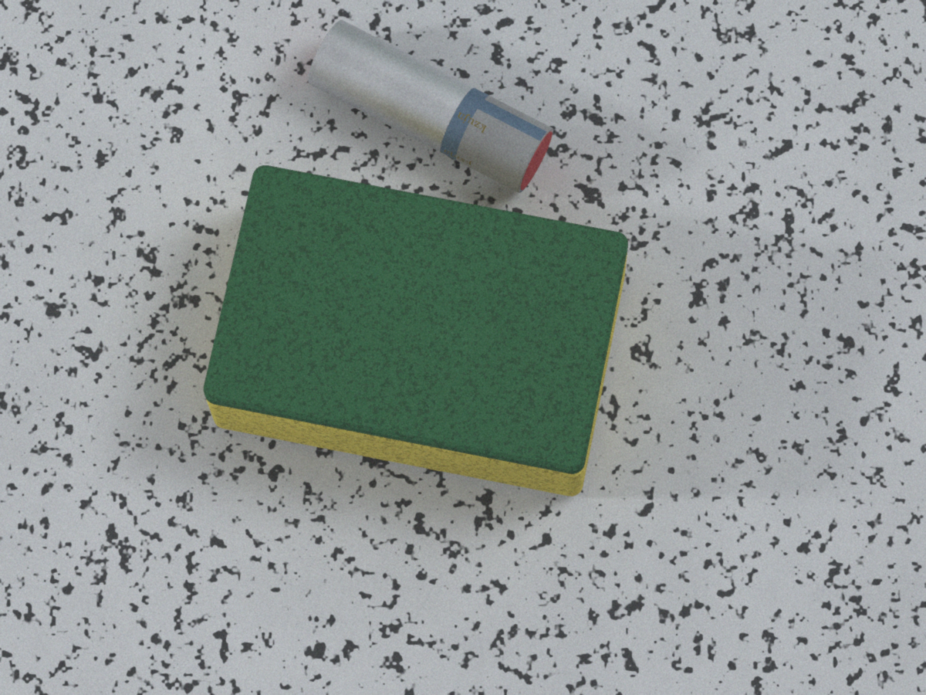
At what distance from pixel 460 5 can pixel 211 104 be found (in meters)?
0.079

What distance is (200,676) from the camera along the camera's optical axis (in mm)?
924

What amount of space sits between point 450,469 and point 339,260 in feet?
0.220

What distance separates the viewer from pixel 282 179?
3.039ft

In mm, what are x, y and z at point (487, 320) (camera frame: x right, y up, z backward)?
(7, 8, -914)

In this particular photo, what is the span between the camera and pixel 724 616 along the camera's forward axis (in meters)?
0.926

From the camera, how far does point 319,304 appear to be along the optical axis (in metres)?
0.916

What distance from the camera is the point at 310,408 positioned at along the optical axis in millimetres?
909

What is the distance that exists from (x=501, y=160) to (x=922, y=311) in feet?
0.421

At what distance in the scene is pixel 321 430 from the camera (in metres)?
0.918

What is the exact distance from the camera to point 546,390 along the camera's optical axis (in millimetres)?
909

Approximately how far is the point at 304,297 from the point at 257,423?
39 mm

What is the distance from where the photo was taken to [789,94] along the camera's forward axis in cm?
96.7

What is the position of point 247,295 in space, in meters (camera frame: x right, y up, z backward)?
(-0.060, 0.014, -0.917)

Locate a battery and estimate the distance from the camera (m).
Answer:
[430,106], 0.946 m
